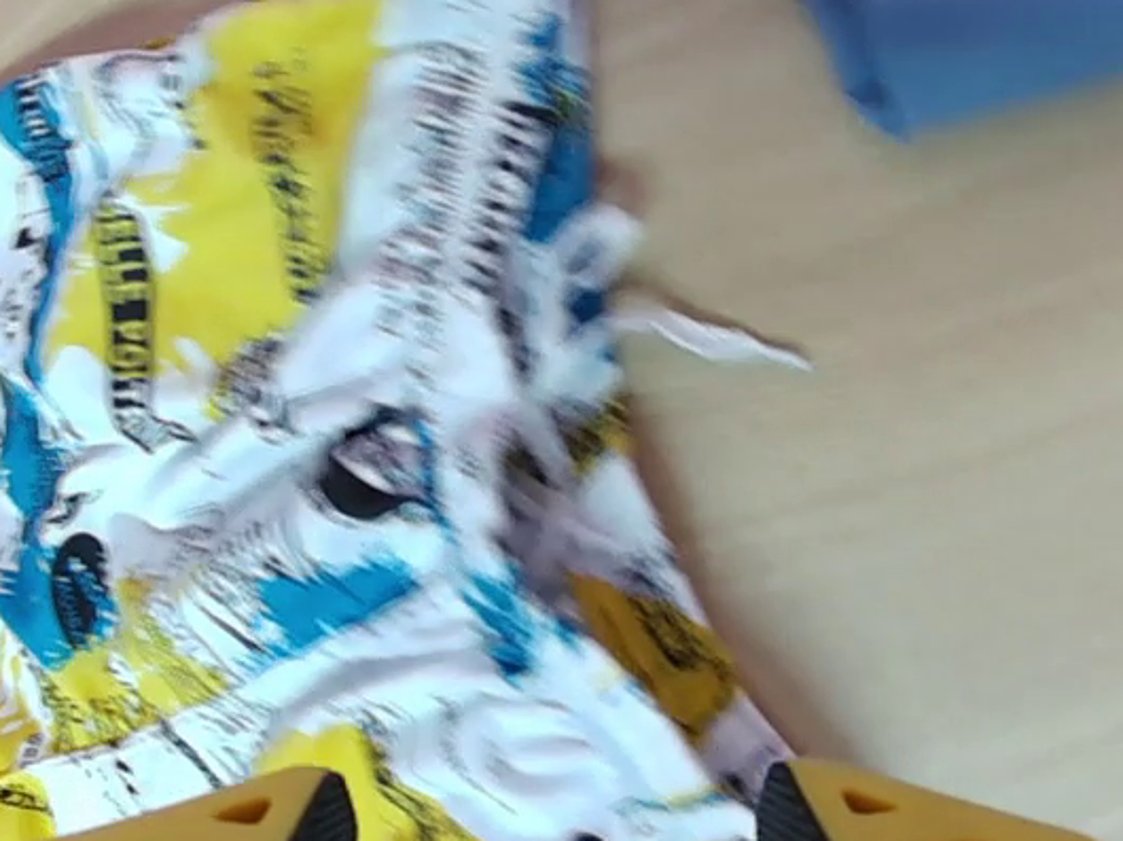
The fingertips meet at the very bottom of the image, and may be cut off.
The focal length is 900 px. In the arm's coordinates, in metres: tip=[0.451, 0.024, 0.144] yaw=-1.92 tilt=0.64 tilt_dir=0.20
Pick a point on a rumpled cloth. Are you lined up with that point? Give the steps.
Rumpled cloth: at (240, 399)
Going straight down, the gripper lands at: (753, 586)
Offset right in the picture ≈ -0.145 m
Offset up in the picture ≈ 0.049 m
Picture right, in the arm's axes = (cos(yaw), sin(yaw)) = (cos(-1.92), sin(-1.92)) = (-0.342, -0.940)
Picture up, in the arm's axes = (-sin(yaw), cos(yaw)) = (0.940, -0.342)
Move = offset right × picture right + offset up × picture up = -0.145 × (-0.342, -0.940) + 0.049 × (0.940, -0.342) = (0.096, 0.120) m
Goal = tip + move = (0.451, 0.024) + (0.096, 0.120) = (0.547, 0.144) m
Length of the move = √(0.096² + 0.120²) = 0.154 m
Lined up (within 0.02 m)? 0.154 ≥ 0.02, so no
